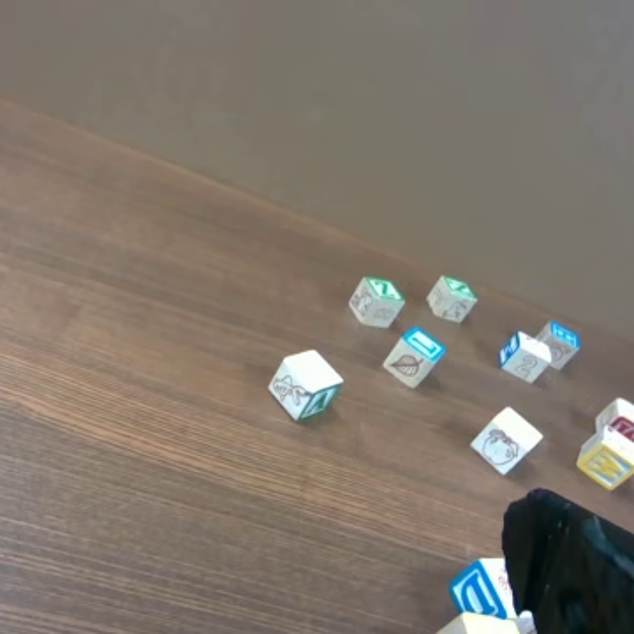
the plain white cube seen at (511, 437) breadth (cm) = 3.8
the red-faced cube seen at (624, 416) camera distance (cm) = 46.8
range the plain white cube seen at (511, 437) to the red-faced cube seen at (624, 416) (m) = 0.153
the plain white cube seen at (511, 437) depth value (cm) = 39.0
